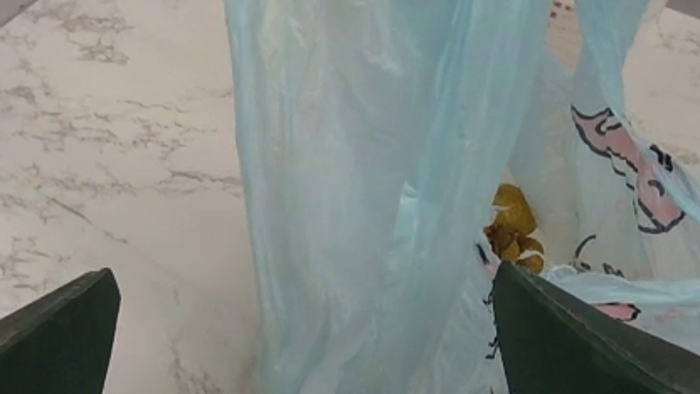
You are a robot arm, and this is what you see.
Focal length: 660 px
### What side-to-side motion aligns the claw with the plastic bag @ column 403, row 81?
Right 1.8 centimeters.

